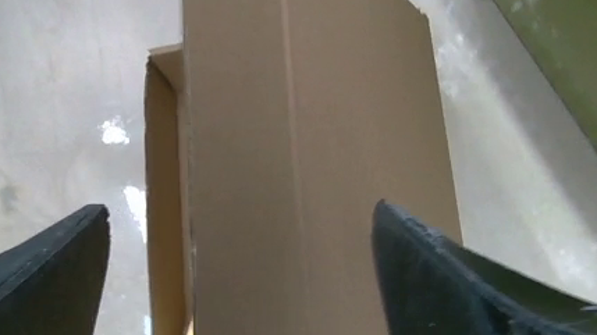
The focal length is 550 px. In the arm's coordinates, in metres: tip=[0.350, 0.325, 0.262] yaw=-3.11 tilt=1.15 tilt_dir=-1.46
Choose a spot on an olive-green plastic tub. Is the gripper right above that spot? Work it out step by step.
Olive-green plastic tub: at (583, 4)
Spot straight below the gripper: (238, 211)
Gap right in the image ≈ 0.153 m
Gap up in the image ≈ 0.117 m
Image right, in the arm's axes = (cos(yaw), sin(yaw)) = (cos(-3.11), sin(-3.11)) = (-1.000, -0.032)
Image up, in the arm's axes = (-sin(yaw), cos(yaw)) = (0.032, -1.000)
Move = gap right × image right + gap up × image up = 0.153 × (-1.000, -0.032) + 0.117 × (0.032, -1.000) = (-0.149, -0.122) m
Target = tip + move = (0.350, 0.325) + (-0.149, -0.122) = (0.201, 0.203) m
Distance to move = √((-0.149)² + (-0.122)²) = 0.193 m
Lined up (within 0.02 m)? 0.193 ≥ 0.02, so no
